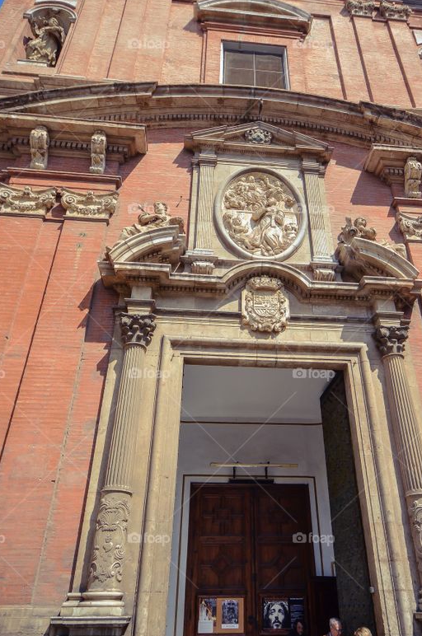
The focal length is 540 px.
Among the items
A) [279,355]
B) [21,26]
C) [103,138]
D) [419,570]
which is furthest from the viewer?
[21,26]

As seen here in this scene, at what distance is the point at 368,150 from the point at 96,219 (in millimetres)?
6003

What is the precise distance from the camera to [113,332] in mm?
8639

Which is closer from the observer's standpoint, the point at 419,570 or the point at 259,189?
the point at 419,570

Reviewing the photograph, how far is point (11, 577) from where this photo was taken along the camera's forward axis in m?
6.71

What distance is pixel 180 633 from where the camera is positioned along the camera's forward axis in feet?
31.4

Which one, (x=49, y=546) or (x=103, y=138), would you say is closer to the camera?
(x=49, y=546)

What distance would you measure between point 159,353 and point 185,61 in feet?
26.5

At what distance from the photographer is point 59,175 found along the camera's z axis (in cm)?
1039

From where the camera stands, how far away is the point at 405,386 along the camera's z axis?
820cm

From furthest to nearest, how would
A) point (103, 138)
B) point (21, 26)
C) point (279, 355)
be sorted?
point (21, 26) > point (103, 138) > point (279, 355)

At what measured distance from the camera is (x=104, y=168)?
1055 cm

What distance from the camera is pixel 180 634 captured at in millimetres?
9562

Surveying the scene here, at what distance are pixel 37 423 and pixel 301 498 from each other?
5652mm

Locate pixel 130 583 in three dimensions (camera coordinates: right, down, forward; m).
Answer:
(-0.97, 3.26, 6.72)

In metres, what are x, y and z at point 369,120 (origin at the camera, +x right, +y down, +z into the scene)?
(3.44, -4.26, 11.61)

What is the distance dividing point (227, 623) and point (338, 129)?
1006 cm

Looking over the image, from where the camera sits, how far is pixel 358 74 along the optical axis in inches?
522

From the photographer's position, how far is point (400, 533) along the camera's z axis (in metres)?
7.20

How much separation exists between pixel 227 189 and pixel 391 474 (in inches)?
234

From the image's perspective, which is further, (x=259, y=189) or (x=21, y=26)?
(x=21, y=26)

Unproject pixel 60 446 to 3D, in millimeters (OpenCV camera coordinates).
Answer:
(-2039, 1756, 7601)

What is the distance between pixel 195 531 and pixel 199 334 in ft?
13.6
